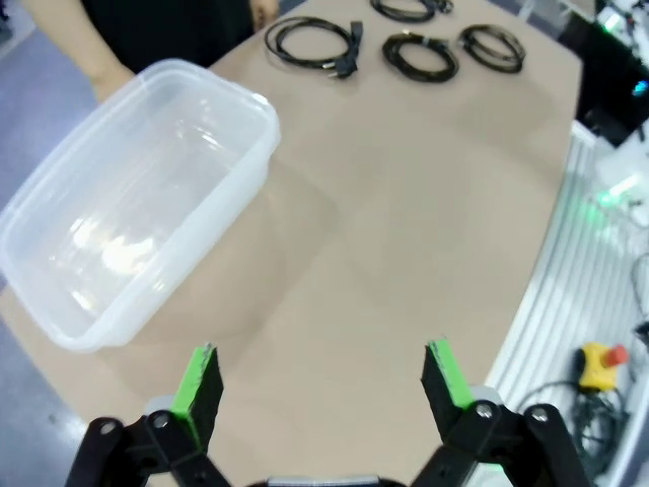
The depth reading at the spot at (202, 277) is 41.8 centimetres.
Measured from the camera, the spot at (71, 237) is 40.4 centimetres away.
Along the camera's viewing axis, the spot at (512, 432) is 8.9 centimetres out.
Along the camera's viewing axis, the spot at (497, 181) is 51.2 centimetres out.
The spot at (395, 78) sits 57.2 centimetres from the camera.
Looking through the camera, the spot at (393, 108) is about 54.4 centimetres away.
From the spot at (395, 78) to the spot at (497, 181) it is 24.2 centimetres.
